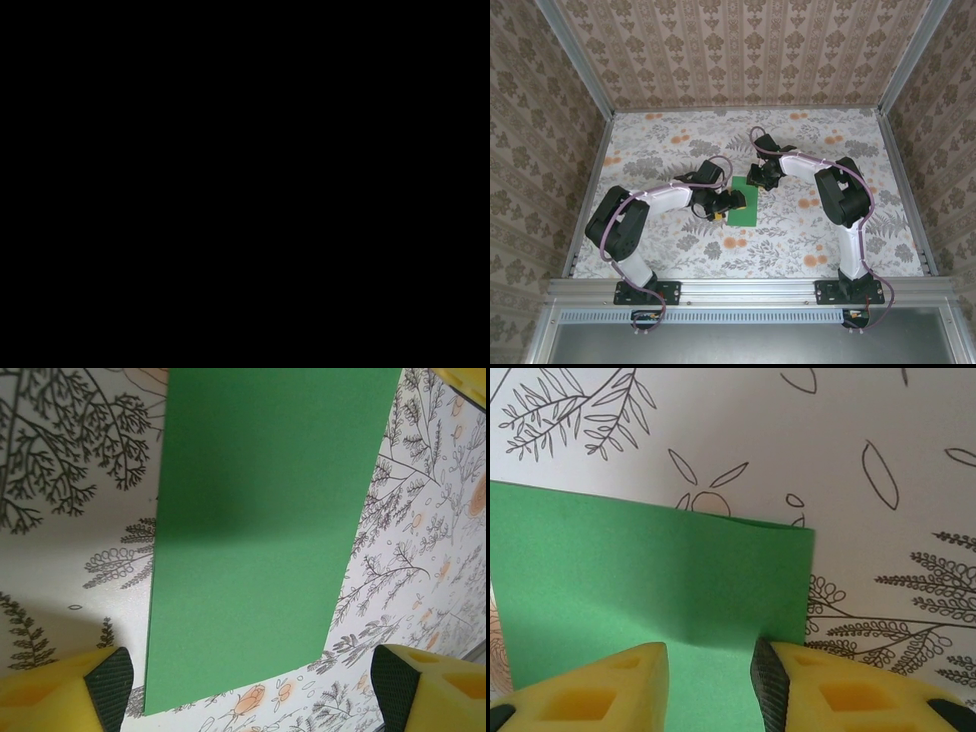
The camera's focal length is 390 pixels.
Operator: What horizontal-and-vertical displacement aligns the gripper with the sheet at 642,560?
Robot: 1.9 centimetres left, then 1.9 centimetres up.
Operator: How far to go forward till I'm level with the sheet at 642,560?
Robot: 1.4 centimetres.
